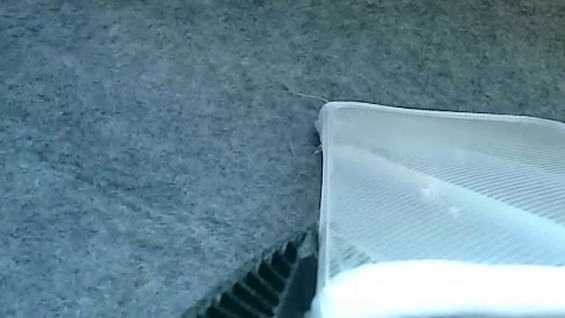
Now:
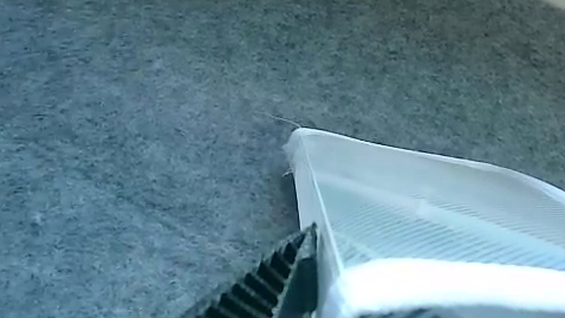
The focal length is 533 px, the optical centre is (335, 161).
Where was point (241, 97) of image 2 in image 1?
[207, 62]
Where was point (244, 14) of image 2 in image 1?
out of view
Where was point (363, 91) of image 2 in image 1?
[339, 50]
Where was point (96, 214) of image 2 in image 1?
[53, 198]
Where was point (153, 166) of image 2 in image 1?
[112, 142]
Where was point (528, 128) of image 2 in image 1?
[517, 81]
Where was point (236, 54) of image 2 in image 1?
[200, 15]
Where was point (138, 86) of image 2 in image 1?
[94, 56]
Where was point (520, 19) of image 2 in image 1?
out of view
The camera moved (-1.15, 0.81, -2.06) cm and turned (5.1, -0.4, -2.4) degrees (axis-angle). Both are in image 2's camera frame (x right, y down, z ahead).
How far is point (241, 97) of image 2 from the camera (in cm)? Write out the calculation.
Match in image 1: (207, 62)
Lens distortion: small
Corrected for the turn = (207, 62) rotated by (-5.1, 0.4, 2.4) degrees = (216, 105)
Parallax in x = 216 - 241 = -25 px
Pixels from centre = 216 - 335 = -119 px
Depth = (focal length * move right - pixels from centre * move ahead) / parallax = (533 * (-1.15) - (-119) * (-2.06)) / (-25) = (-612.95 - 245.14) / (-25) = -858.09 / (-25) = 34.3 cm
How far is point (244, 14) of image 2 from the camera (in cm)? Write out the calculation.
Match in image 1: out of view, so can't triangulate
Depth: about 39.8 cm
